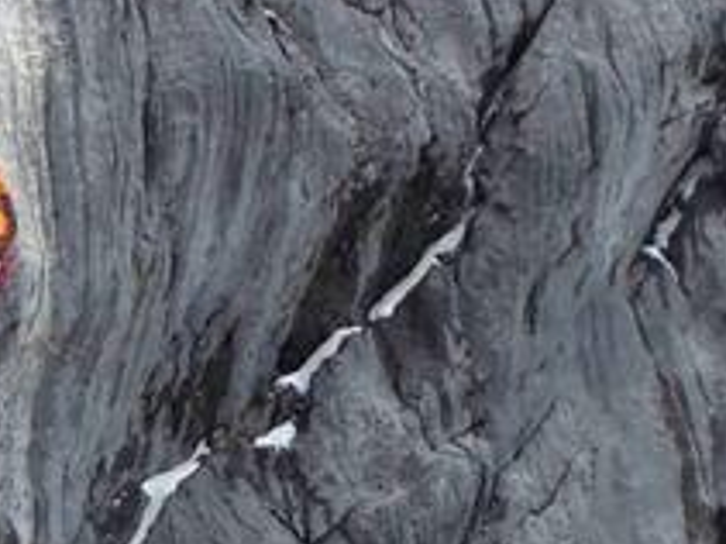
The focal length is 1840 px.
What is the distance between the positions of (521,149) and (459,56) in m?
1.56

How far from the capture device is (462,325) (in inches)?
1002

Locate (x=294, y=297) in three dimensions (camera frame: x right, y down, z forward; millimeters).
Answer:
(-877, 328, 23377)

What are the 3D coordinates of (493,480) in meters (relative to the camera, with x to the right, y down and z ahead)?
(1.79, 2.87, 25.70)

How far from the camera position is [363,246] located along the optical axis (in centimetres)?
2423

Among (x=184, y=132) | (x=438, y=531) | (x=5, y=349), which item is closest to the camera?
(x=5, y=349)

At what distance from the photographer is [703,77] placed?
95.5 ft

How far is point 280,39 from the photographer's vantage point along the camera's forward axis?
2291 centimetres

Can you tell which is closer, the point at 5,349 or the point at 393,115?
the point at 5,349

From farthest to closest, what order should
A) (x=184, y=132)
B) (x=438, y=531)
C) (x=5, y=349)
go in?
(x=438, y=531) > (x=184, y=132) > (x=5, y=349)

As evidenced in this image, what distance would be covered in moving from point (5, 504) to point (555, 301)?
1114 centimetres

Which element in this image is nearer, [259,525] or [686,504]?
[259,525]

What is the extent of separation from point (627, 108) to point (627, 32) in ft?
3.72

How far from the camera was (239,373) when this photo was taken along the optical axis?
22607mm

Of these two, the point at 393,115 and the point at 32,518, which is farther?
the point at 393,115

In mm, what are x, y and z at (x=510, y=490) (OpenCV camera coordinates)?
(2056, 3063, 26156)

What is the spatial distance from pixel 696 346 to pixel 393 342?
20.9 ft

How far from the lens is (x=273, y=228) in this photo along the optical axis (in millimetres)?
21978

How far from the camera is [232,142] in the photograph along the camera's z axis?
69.0ft

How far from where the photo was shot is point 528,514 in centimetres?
2630

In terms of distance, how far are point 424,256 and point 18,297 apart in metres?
9.23

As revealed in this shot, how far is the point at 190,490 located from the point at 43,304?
484 centimetres

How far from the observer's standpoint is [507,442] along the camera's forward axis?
85.6ft
